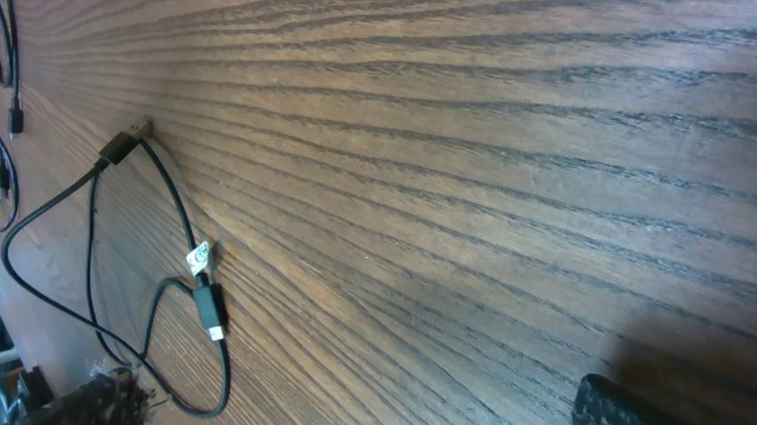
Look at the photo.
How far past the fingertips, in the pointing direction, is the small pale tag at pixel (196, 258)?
11.7 cm
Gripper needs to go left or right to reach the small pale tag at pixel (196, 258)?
left
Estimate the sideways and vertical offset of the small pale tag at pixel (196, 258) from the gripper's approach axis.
left 8.3 cm / down 2.9 cm
